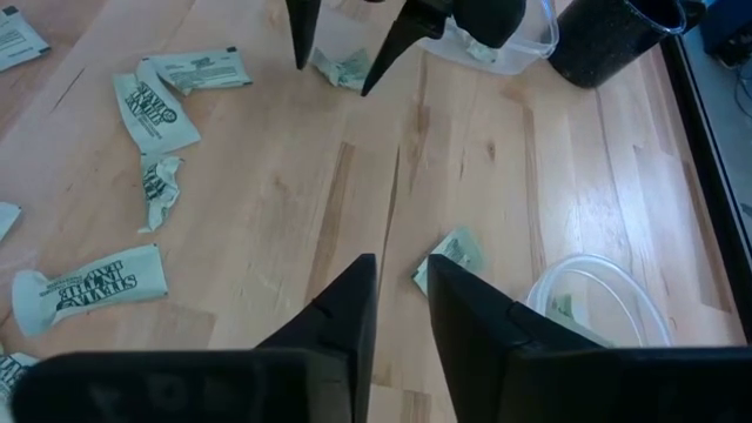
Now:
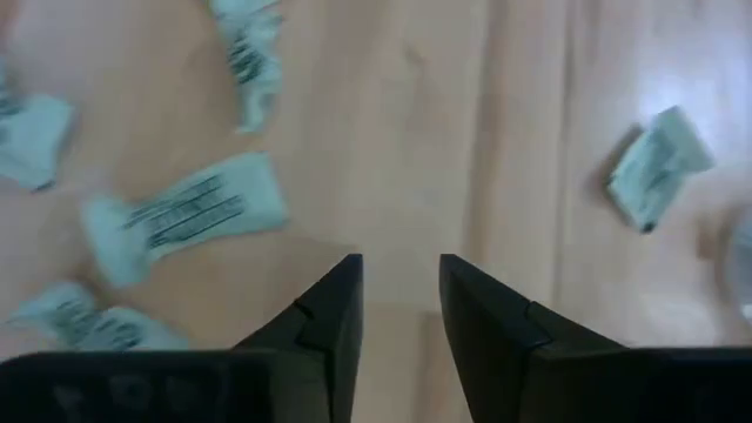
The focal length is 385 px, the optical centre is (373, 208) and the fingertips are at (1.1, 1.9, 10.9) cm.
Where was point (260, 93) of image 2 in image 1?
[161, 206]
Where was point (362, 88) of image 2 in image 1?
[237, 205]
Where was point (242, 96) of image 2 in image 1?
[148, 208]
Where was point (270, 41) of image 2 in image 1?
[172, 174]
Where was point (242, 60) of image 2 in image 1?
[152, 184]
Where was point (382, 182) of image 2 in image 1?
[244, 269]
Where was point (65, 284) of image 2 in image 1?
out of view
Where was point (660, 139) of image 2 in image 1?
[455, 246]
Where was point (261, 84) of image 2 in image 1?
[163, 200]
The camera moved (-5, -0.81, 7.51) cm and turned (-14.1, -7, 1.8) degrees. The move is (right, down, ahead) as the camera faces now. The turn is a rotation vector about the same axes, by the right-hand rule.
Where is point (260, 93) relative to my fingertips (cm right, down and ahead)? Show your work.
In image 1: (161, 206)
Lens distortion: small
With the camera's turn undone = (161, 206) rotated by (14.1, 7, -1.8) degrees = (212, 118)
Parallax in x = 212 − 260 = -48 px
Pixels from centre = 212 − 373 = -161 px
Depth = (focal length × move right − pixels from centre × move ahead) ÷ parallax = (385 × (-5) − (-161) × 7.51) ÷ (-48) = (-1925 − (-1209.11)) ÷ (-48) = -715.89 ÷ (-48) = 14.9 cm
Right of the camera = (x − centre x) × depth ÷ focal length = (260 − 373) × 14.9 ÷ 385 = -4.4 cm
Down from the camera = (y − centre y) × depth ÷ focal length = (93 − 208) × 14.9 ÷ 385 = -4.5 cm
From the fingertips = (right, down, depth) − fingertips = (-4.4, -4.5, 14.9) − (1.1, 1.9, 10.9) = (-5.5, -6.4, 4.0) cm
Is that point where the fingertips would close? no
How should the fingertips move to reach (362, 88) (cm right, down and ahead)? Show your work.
In image 1: (237, 205)
Lens distortion: small
With the camera's turn undone = (237, 205) rotated by (14.1, 7, -1.8) degrees = (283, 113)
Parallax in x = 283 − 362 = -79 px
Pixels from centre = 283 − 373 = -90 px
Depth = (focal length × move right − pixels from centre × move ahead) ÷ parallax = (385 × (-5) − (-90) × 7.51) ÷ (-79) = (-1925 − (-675.9)) ÷ (-79) = -1249.1 ÷ (-79) = 15.8 cm
Right of the camera = (x − centre x) × depth ÷ focal length = (362 − 373) × 15.8 ÷ 385 = -0.5 cm
Down from the camera = (y − centre y) × depth ÷ focal length = (88 − 208) × 15.8 ÷ 385 = -4.9 cm
From the fingertips = (right, down, depth) − fingertips = (-0.5, -4.9, 15.8) − (1.1, 1.9, 10.9) = (-1.6, -6.8, 4.9) cm
Is that point where the fingertips would close? no
